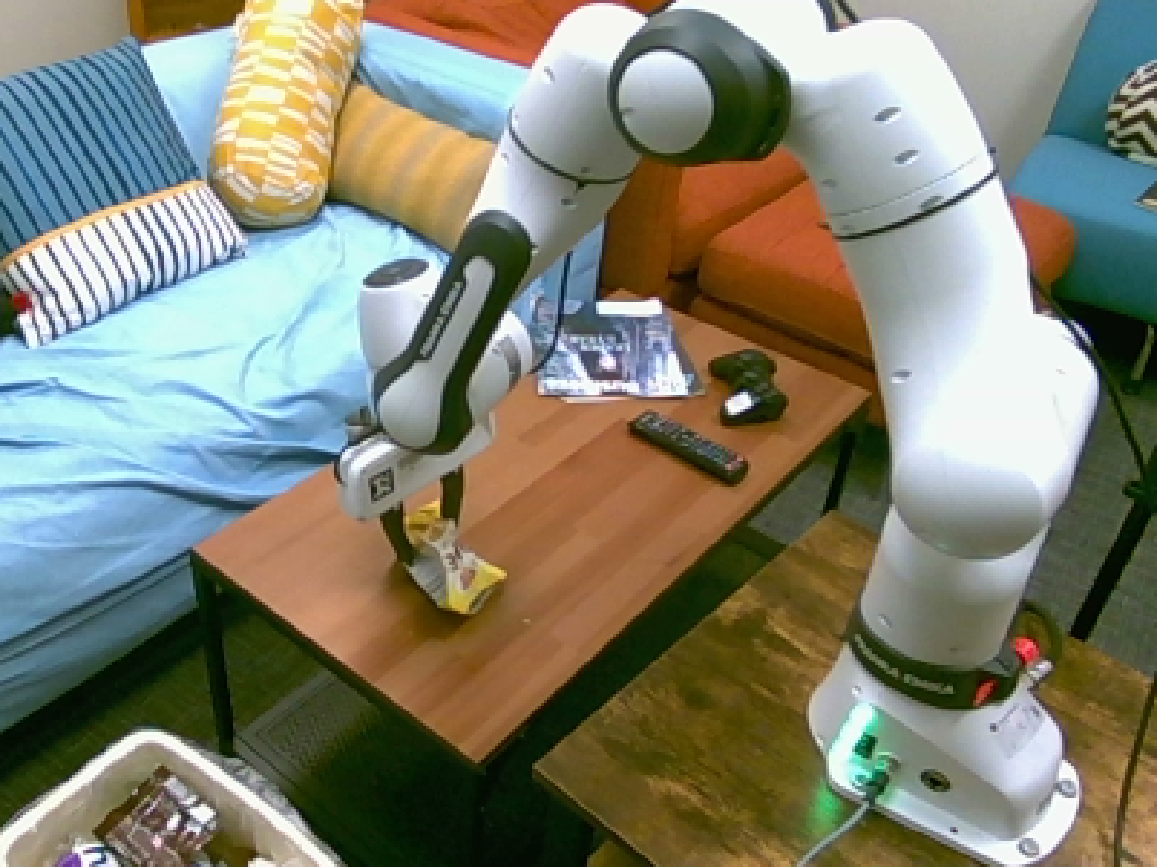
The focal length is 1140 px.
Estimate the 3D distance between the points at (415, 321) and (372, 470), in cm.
16.9
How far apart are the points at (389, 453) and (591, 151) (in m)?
0.42
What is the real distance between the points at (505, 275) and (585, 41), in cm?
19.0
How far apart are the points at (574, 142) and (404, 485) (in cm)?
45.7
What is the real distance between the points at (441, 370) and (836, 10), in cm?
41.2
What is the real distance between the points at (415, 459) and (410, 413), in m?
0.20
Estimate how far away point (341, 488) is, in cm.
118.1
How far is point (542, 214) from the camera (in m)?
0.91
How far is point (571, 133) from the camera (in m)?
0.87
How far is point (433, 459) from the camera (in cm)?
122.0
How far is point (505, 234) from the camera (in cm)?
91.0
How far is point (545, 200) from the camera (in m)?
0.91
